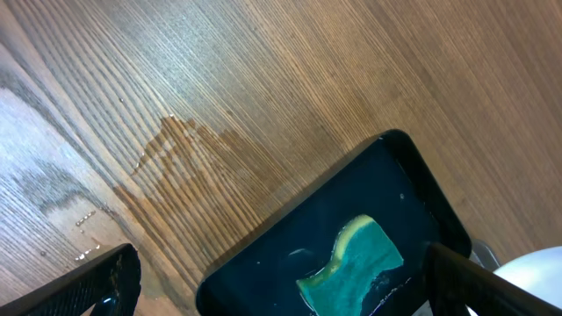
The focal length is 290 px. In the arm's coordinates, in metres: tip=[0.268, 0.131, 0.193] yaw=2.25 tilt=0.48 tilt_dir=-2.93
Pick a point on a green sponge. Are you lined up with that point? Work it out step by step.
Green sponge: at (335, 290)
Where the gripper would land: (234, 184)
Error right in the picture ~ 0.101 m
Error up in the picture ~ -0.109 m
Picture right, in the arm's axes = (cos(yaw), sin(yaw)) = (cos(2.25), sin(2.25)) = (-0.628, 0.778)
Picture up, in the arm's axes = (-sin(yaw), cos(yaw)) = (-0.778, -0.628)
Move = error right * picture right + error up * picture up = 0.101 * (-0.628, 0.778) + (-0.109) * (-0.778, -0.628) = (0.021, 0.147) m
Target = tip + move = (0.268, 0.131) + (0.021, 0.147) = (0.289, 0.278) m
Length of the move = sqrt(0.021**2 + 0.147**2) = 0.148 m
Lined up (within 0.02 m)? 0.148 >= 0.02, so no
